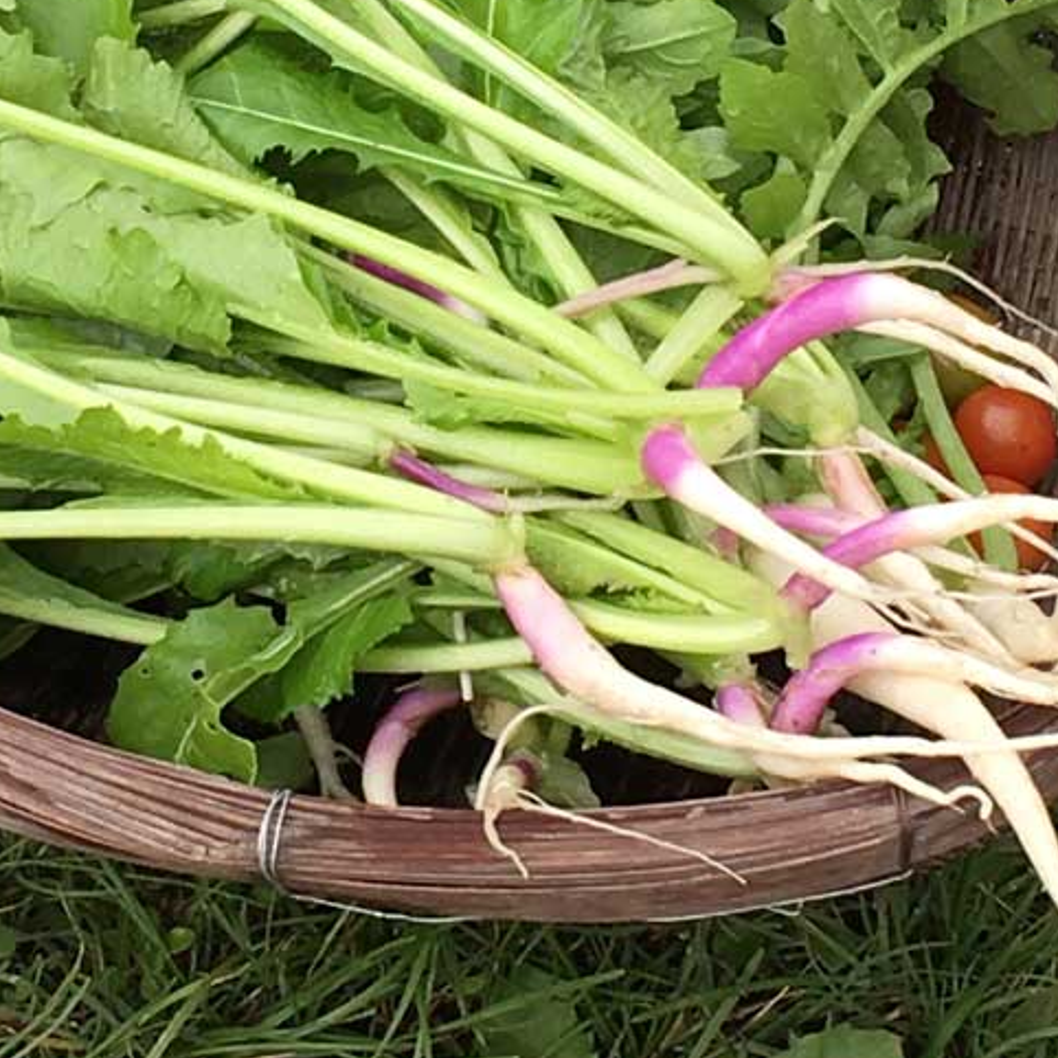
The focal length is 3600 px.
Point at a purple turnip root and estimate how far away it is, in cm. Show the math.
Location: (400, 736)
Edge pixels: (365, 797), (437, 683)
Apparent span = √((437 - 365)² + (797 - 683)²) = 135 px
True span ≈ 3.4 cm
Depth = focal length · true span / apparent span = 3600 · 3.4 / 135 = 90.7 cm
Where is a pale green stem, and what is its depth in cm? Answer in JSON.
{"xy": [336, 31], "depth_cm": 90.1}
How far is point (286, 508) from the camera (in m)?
0.852
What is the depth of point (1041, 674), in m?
0.854
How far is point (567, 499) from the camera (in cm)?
88.7
